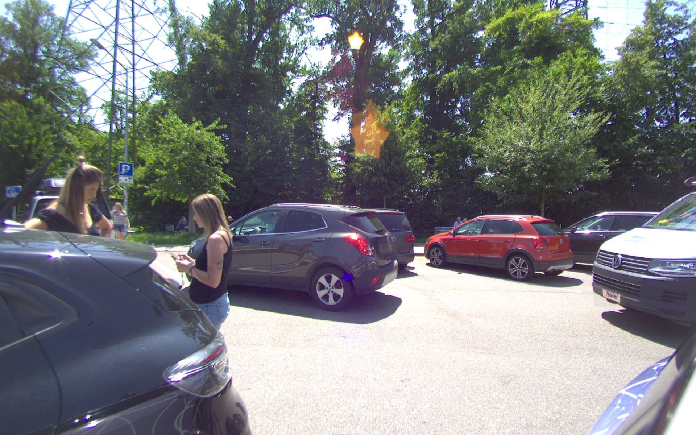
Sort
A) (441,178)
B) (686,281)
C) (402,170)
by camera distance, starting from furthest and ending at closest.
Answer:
(441,178), (402,170), (686,281)

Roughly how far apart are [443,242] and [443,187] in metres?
16.4

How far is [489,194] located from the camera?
23162mm

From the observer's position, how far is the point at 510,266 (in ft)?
27.8

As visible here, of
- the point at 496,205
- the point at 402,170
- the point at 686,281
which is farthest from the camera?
the point at 496,205

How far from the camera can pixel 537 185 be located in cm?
1738

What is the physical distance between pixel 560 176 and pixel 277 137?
19.9 meters

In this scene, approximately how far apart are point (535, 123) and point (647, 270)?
1550 centimetres

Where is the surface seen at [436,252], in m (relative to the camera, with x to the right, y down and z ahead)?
(2.67, 1.08, 10.30)

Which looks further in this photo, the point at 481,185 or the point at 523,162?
the point at 481,185

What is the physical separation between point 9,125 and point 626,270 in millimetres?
37414

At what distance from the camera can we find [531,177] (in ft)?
59.2

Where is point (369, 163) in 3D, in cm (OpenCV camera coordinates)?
(139, -252, 1887)

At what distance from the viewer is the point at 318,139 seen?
2673 centimetres

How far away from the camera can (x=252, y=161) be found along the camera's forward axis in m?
26.6

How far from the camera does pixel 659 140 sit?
19943 mm

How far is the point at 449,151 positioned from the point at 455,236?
53.9ft

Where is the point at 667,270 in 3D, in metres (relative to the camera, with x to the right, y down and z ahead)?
(3.94, 0.67, 4.37)

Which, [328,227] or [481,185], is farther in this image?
[481,185]

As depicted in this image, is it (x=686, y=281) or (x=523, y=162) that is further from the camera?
(x=523, y=162)

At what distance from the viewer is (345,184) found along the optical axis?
27.6 metres

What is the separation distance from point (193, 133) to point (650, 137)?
2538cm

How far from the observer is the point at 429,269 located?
971 cm
